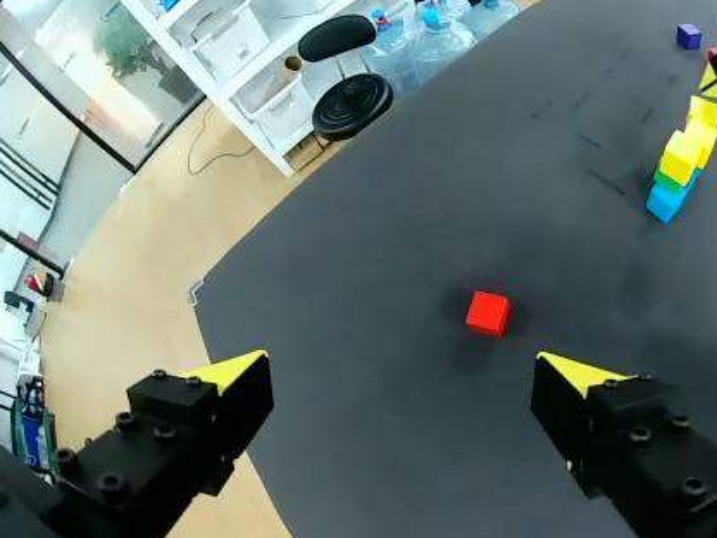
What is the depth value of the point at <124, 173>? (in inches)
111.1 in or so.
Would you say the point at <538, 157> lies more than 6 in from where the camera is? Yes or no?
Yes
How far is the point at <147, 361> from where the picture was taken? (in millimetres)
It's roughly 1736 mm from the lens.
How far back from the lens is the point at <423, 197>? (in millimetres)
Close to 409 mm.
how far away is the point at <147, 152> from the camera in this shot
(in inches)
Maybe 113.9 in.
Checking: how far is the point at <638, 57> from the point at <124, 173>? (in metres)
3.654 m
